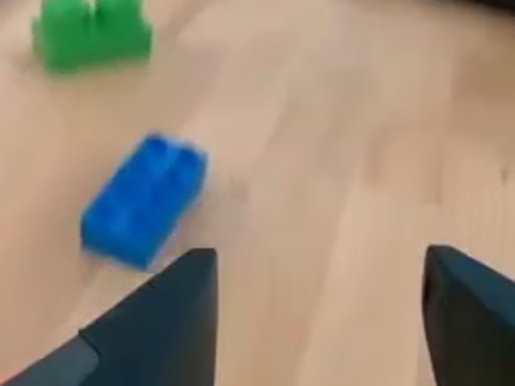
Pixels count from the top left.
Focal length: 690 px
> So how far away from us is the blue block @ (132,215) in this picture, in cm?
29.4 cm.
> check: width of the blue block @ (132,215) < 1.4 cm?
No.
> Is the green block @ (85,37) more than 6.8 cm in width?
No.
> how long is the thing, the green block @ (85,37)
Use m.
0.061 m.
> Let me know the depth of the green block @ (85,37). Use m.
0.387 m.
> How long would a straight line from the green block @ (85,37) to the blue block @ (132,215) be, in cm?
13.9 cm.
